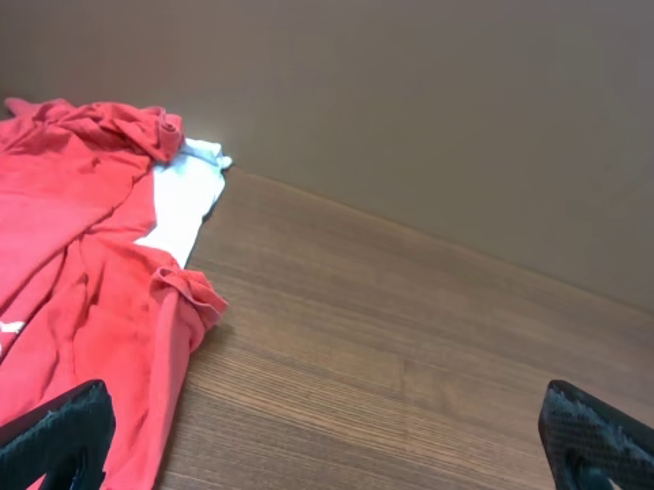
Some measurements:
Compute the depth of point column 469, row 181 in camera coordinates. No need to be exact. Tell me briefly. The z-distance from the camera to point column 469, row 181 is 0.59 meters.
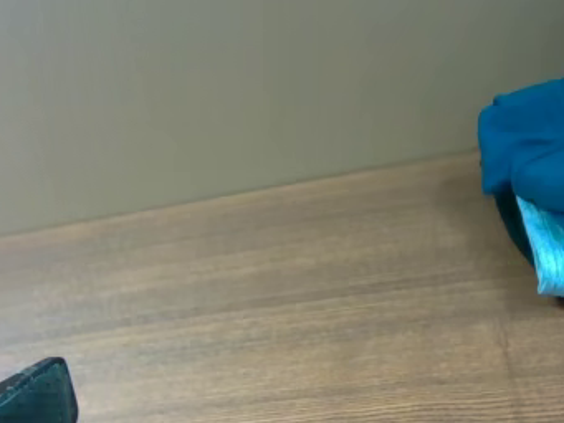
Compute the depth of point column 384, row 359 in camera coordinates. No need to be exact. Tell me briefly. The z-distance from the camera to point column 384, row 359 is 0.36 meters.
